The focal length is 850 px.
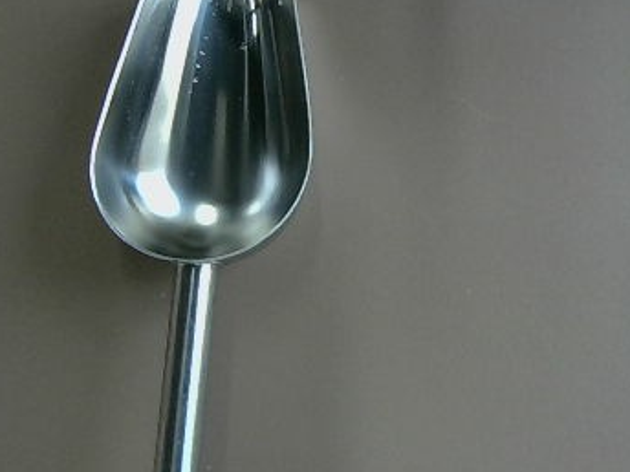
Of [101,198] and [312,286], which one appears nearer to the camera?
[101,198]

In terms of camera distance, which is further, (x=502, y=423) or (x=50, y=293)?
(x=50, y=293)

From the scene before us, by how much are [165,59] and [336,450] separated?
0.199 meters

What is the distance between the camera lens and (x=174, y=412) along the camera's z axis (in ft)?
1.249

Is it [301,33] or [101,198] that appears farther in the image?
[301,33]

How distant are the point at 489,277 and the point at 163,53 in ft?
0.604

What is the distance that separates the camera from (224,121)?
39.9 centimetres

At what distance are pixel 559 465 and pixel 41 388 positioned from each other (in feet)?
0.810

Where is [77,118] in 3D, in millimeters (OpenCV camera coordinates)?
(-114, -58, 426)

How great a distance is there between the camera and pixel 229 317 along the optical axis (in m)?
0.414

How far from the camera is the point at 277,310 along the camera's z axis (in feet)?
1.347

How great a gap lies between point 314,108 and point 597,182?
140 millimetres

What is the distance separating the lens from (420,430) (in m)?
0.400

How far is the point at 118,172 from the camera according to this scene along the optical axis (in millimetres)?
388

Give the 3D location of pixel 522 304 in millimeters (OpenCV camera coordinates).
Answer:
(98, 33, 393)

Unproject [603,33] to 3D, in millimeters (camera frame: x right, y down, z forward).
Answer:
(137, -97, 388)

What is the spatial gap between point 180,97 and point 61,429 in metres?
0.167

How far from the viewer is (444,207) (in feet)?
1.309

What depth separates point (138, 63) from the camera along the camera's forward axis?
396 mm

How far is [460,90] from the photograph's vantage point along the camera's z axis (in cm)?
39.8

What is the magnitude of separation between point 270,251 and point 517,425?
14.2cm
